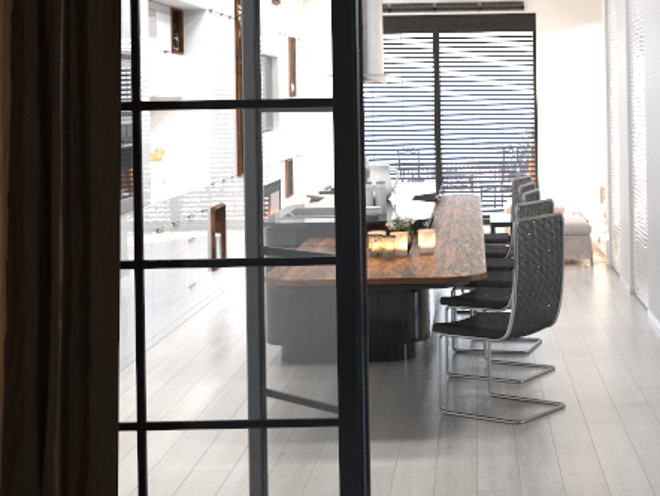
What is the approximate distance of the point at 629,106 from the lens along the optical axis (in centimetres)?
1056

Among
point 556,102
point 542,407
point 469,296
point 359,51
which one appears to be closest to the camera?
point 359,51

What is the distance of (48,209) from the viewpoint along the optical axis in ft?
13.6

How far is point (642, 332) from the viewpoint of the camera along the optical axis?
899cm

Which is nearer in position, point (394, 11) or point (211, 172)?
point (211, 172)

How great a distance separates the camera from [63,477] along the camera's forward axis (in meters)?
4.15

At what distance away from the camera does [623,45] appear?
35.0 feet

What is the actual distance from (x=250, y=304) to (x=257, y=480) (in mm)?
571

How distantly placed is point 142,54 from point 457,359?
14.5 feet

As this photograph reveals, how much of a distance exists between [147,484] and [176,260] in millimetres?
732

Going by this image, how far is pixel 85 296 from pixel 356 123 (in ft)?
3.23

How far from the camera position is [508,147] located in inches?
664

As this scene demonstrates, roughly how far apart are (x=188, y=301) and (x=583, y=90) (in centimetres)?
1277

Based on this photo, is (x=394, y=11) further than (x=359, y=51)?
Yes

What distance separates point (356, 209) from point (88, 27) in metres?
1.01

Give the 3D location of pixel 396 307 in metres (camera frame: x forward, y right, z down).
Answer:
(8.16, 0.41, 0.36)

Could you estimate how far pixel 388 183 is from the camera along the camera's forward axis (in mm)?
9823

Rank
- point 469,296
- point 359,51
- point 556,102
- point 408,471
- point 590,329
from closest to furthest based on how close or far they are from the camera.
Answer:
point 359,51
point 408,471
point 469,296
point 590,329
point 556,102

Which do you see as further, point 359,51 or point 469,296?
point 469,296

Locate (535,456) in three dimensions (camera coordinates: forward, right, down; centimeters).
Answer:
(605, 93, 94)

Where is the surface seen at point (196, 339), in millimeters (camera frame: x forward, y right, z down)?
(4439, -426, 291)

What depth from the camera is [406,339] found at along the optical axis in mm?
8187

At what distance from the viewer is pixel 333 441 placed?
4.43 m
